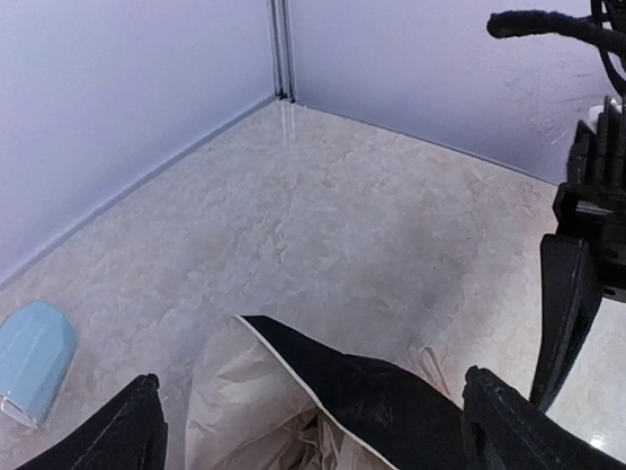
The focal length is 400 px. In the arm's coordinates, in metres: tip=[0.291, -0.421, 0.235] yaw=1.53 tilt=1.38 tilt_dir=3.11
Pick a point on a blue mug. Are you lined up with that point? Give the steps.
Blue mug: pixel (24, 362)
Spot straight below the gripper: below the image
Error right in the image: about -0.257 m
Error up in the image: about 0.083 m
Image right, in the arm's axes = (cos(yaw), sin(yaw)) = (cos(1.53), sin(1.53)) = (0.041, 0.999)
Image up, in the arm's axes = (-sin(yaw), cos(yaw)) = (-0.999, 0.041)
Move = error right * image right + error up * image up = -0.257 * (0.041, 0.999) + 0.083 * (-0.999, 0.041) = (-0.093, -0.253) m
Goal = tip + move = (0.291, -0.421) + (-0.093, -0.253) = (0.198, -0.674) m
Distance to move = sqrt((-0.093)^2 + (-0.253)^2) = 0.270 m
Lined up (within 0.02 m)? 0.270 >= 0.02, so no
